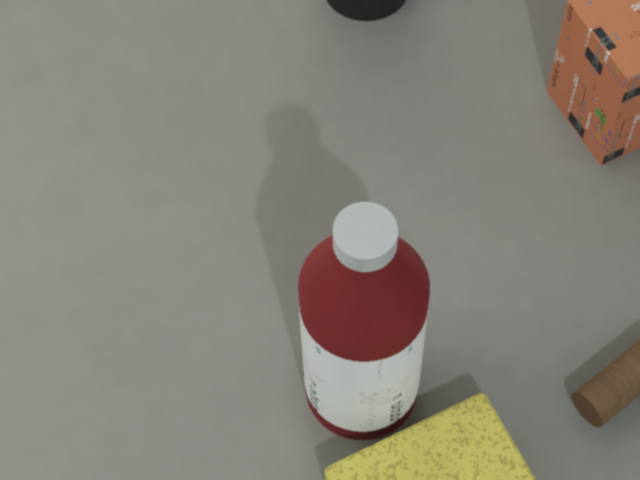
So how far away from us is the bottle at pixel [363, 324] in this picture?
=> 655 millimetres
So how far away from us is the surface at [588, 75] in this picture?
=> 823 millimetres
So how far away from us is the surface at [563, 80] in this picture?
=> 859 millimetres
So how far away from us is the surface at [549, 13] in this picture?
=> 921 millimetres
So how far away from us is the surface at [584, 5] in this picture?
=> 804 millimetres
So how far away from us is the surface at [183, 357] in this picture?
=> 807 millimetres
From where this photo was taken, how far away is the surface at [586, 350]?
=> 804 millimetres
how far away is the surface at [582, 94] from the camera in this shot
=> 842 millimetres
